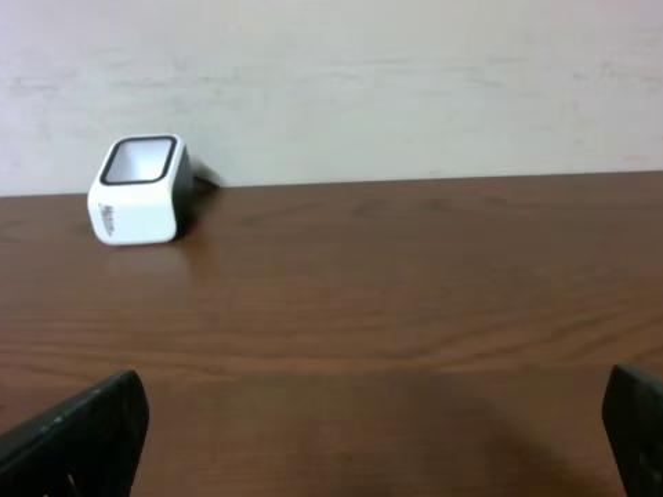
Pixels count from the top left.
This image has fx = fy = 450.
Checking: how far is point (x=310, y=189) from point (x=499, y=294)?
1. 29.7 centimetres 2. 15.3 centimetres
1. 29.7 centimetres
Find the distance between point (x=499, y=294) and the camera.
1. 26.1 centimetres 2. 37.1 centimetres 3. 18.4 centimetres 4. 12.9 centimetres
2. 37.1 centimetres
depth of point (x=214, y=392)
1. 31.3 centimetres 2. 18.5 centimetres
1. 31.3 centimetres
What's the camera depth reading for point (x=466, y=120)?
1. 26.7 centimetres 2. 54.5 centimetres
2. 54.5 centimetres
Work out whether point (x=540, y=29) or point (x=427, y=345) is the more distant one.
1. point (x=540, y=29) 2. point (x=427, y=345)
1. point (x=540, y=29)
